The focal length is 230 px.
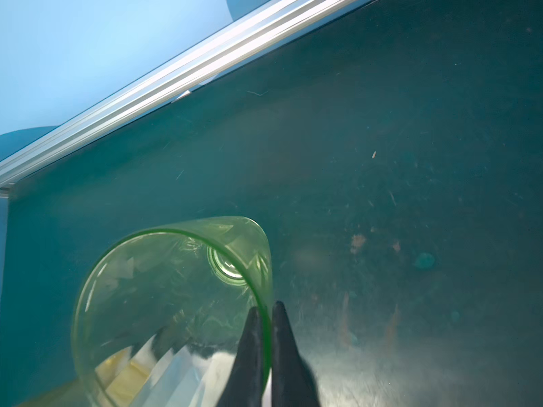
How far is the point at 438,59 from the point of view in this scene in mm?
278

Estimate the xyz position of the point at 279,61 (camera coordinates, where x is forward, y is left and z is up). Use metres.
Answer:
(0.352, -0.012, 0.213)

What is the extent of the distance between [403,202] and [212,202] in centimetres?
26.6

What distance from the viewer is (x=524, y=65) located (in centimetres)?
25.1

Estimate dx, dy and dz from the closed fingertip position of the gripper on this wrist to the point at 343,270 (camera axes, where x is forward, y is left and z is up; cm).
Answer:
(19.7, -9.4, -3.2)

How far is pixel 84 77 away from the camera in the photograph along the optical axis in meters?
0.35

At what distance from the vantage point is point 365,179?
294mm

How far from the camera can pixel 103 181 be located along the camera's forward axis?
46.2 centimetres

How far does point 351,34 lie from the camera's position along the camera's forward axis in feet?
1.04

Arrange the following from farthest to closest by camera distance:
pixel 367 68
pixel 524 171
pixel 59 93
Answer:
pixel 59 93
pixel 367 68
pixel 524 171

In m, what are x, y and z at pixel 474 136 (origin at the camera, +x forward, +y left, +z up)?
(0.261, -0.223, 0.070)

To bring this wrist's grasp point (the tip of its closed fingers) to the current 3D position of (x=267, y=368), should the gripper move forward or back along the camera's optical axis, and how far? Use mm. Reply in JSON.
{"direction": "back", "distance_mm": 20}

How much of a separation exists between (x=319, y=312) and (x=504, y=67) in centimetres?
33.5

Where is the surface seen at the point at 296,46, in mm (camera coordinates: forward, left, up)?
(344, -39, 228)

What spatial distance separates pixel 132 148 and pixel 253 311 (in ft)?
1.55

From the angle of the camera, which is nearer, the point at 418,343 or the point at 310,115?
the point at 418,343

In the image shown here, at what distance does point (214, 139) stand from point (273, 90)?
12.2 cm

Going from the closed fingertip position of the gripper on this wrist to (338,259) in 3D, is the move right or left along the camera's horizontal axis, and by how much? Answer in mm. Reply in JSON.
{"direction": "right", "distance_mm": 90}

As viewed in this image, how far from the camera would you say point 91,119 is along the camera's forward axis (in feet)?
1.23

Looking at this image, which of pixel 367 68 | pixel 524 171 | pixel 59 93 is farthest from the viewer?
pixel 59 93

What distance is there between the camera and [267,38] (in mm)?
287

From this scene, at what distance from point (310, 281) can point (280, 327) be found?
0.23 m

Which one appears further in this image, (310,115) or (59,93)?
(59,93)

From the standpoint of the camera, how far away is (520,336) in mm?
238

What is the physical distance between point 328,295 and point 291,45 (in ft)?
1.13

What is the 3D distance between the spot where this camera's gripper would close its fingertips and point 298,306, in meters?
0.23

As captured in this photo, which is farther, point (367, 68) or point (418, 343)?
point (367, 68)
